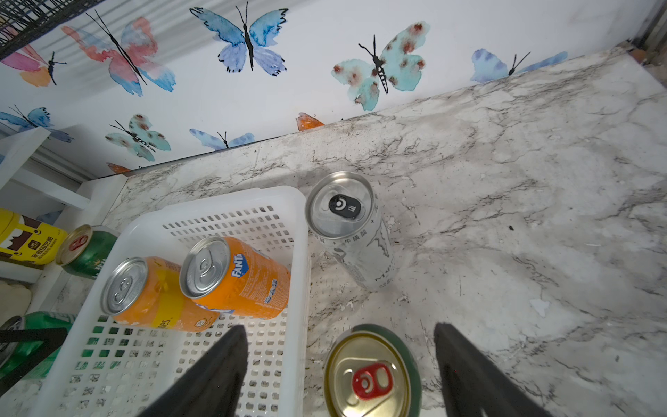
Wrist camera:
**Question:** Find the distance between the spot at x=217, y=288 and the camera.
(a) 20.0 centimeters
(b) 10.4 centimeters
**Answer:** (a)

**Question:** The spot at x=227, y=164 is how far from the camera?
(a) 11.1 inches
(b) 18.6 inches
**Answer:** (b)

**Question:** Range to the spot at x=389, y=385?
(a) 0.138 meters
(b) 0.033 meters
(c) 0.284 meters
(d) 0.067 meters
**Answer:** (a)

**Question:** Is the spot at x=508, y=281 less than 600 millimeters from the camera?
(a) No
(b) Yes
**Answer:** (b)

